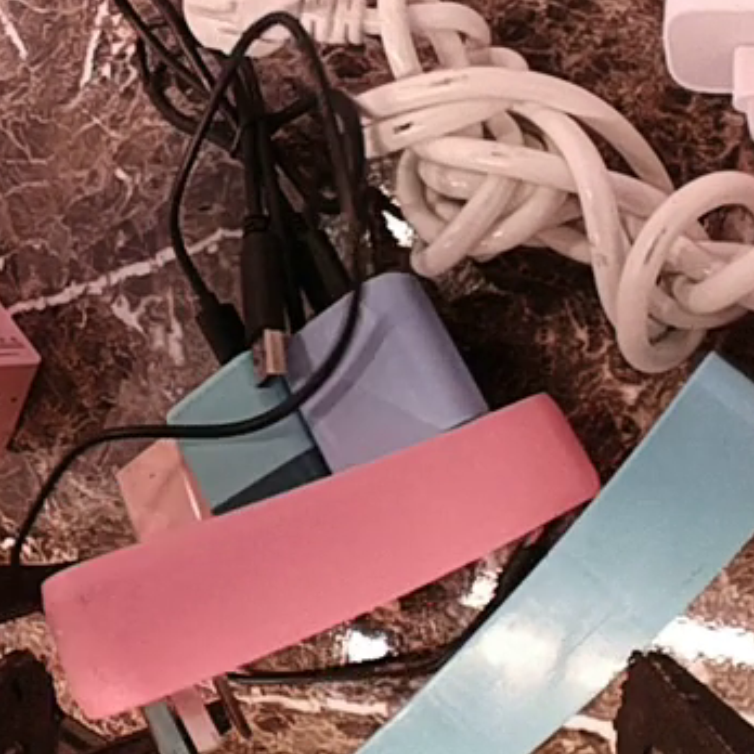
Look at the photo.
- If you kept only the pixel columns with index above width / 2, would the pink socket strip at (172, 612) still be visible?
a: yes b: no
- b: no
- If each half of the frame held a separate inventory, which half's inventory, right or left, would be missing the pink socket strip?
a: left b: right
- b: right
